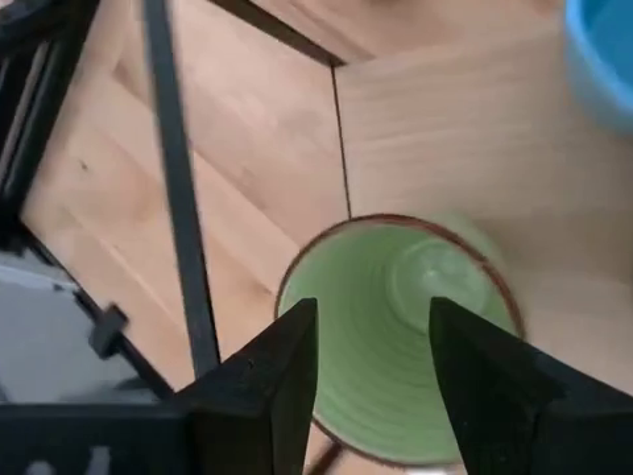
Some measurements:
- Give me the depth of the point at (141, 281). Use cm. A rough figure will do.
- 41 centimetres
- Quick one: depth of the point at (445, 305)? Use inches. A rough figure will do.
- 4 inches
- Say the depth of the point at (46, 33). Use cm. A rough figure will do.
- 38 centimetres
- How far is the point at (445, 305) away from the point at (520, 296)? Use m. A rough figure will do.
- 0.15 metres
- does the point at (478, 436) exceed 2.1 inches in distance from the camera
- yes
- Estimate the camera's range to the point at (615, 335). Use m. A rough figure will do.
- 0.20 metres
